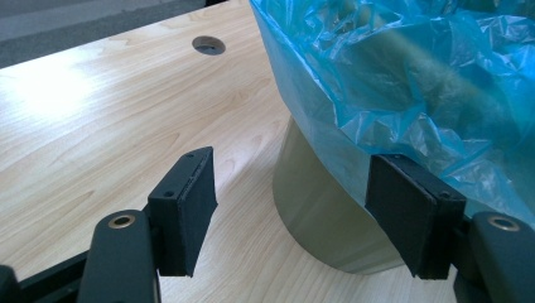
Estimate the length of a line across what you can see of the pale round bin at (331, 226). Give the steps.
Actual size: about 12.6 cm
Opposite edges: (279, 161), (370, 273)
Apparent size = sqrt((370 - 279)^2 + (273 - 161)^2) = 144 px
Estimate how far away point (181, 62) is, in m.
0.369
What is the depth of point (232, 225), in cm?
25.0
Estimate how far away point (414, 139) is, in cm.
9.3
